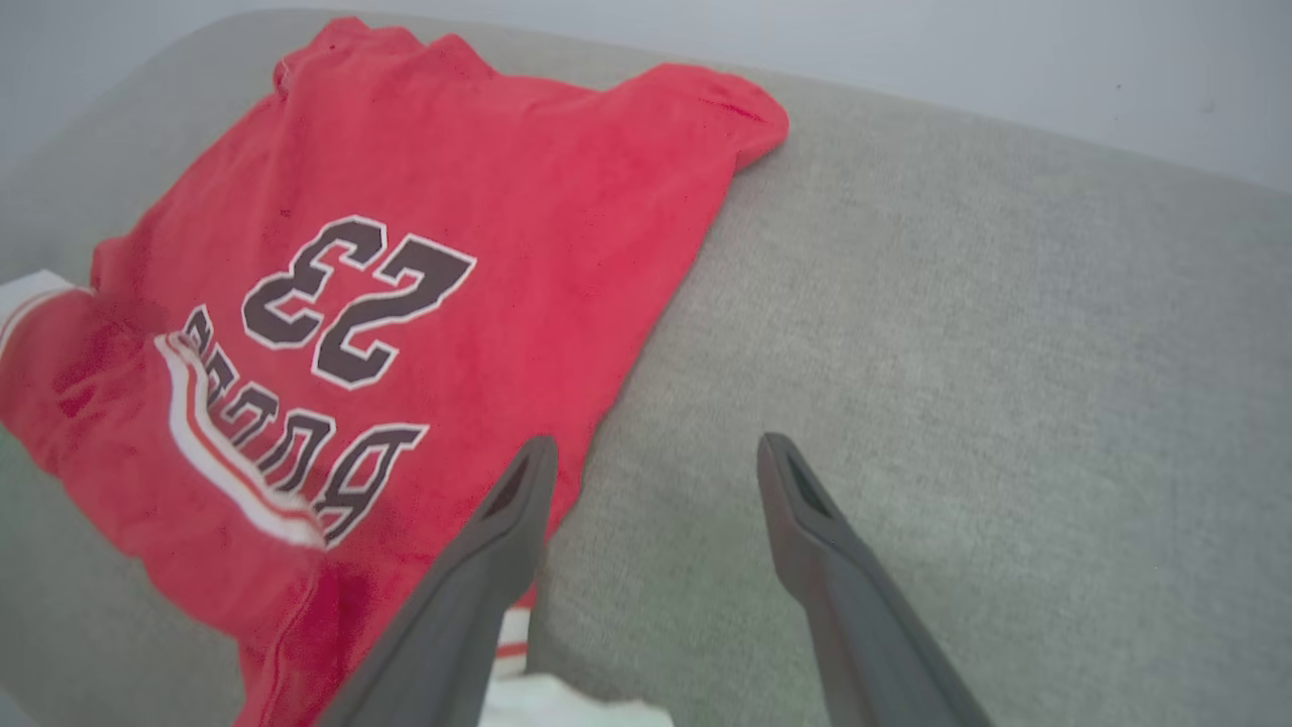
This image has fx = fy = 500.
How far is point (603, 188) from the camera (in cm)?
24.6
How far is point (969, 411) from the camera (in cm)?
18.7
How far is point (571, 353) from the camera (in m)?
0.209
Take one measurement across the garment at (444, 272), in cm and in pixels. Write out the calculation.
True span ≈ 33.4 cm
Endpoints: (116, 547), (692, 66)
Apparent span = √((692 − 116)² + (547 − 66)²) = 750 px
